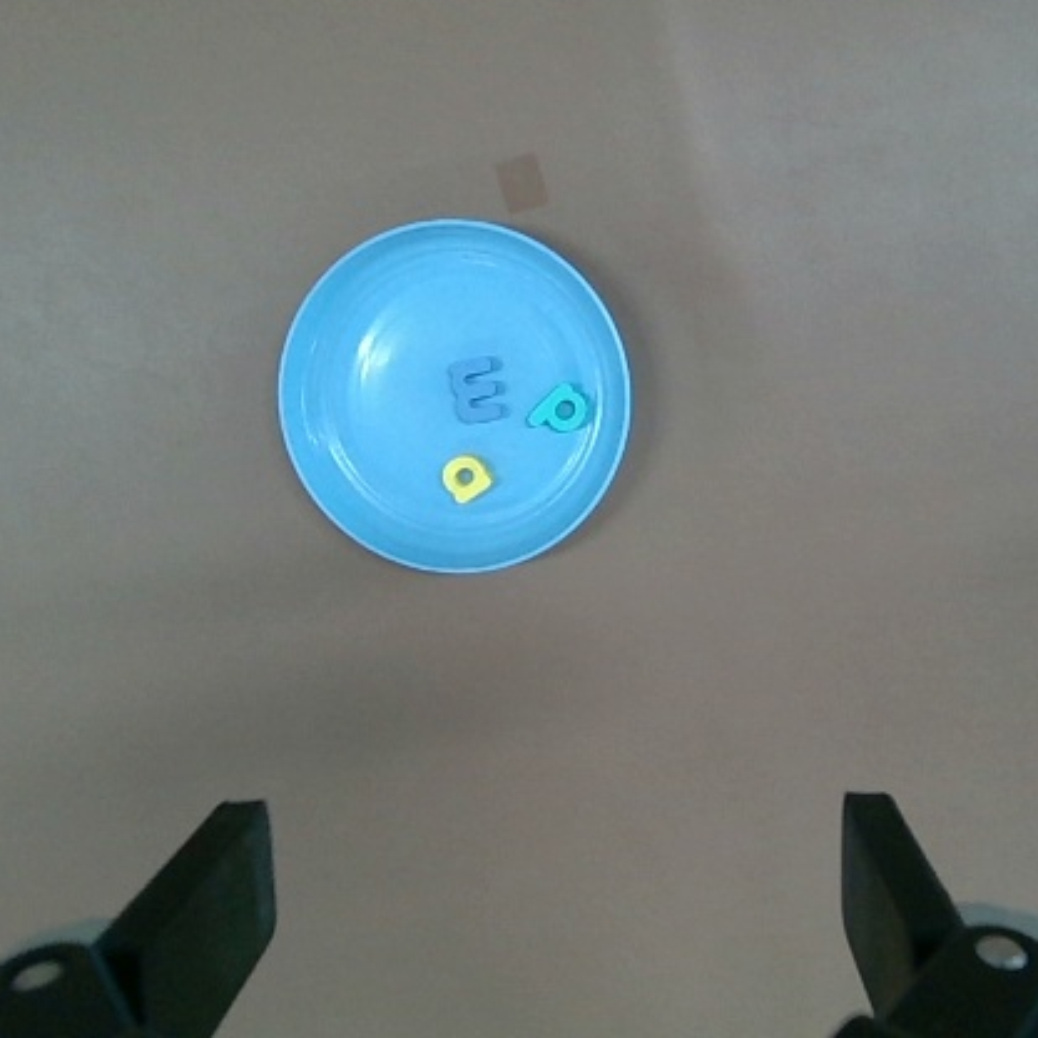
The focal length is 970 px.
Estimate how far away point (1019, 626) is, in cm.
57.6
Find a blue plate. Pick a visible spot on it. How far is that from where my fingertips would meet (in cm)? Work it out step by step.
Where the fingertips would meet: pixel (562, 816), depth ≈ 16.4 cm
Blue plate: pixel (369, 372), depth ≈ 55.8 cm
Forward = object depth - fingertip depth = 55.8 - 16.4 = 39.4 cm
Right of the fingertips ≈ -13.6 cm
Down from the fingertips ≈ -10.8 cm
Total distance = sqrt(forward^2 + right^2 + down^2) = sqrt(39.4^2 + (-13.6)^2 + (-10.8)^2) = 43.1 cm
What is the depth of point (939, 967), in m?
0.104
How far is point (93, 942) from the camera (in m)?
0.113
